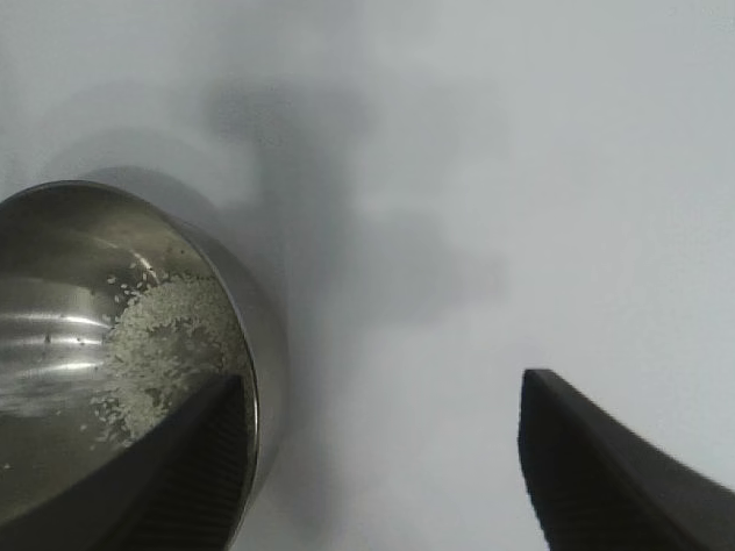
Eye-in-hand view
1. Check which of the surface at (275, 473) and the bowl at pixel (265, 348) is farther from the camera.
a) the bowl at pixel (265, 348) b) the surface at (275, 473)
b
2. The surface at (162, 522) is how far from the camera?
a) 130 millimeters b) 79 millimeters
b
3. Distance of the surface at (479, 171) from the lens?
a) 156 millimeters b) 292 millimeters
b
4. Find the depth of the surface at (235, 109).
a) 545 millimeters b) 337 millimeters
b
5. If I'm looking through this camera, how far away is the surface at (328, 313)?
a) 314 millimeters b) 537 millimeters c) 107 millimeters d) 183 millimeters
a
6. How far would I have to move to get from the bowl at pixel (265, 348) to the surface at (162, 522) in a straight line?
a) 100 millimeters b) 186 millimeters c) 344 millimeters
b
